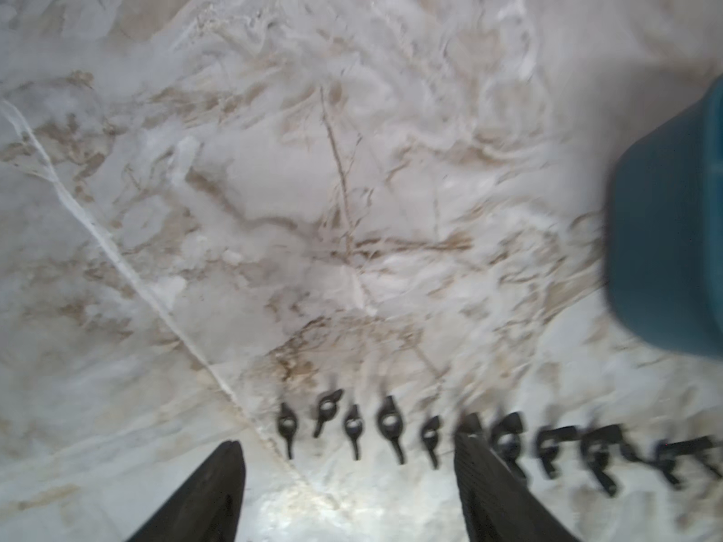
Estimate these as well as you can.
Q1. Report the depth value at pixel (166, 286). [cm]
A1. Pixel (166, 286) sits about 16.5 centimeters away.

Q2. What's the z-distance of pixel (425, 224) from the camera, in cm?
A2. About 19.9 centimeters from the camera.

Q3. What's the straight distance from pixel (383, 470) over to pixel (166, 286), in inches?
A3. Approximately 6.2 inches.

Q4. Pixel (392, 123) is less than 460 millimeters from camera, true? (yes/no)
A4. yes

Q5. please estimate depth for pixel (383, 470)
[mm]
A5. Maybe 171 millimeters.

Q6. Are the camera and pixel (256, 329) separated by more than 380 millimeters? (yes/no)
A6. no

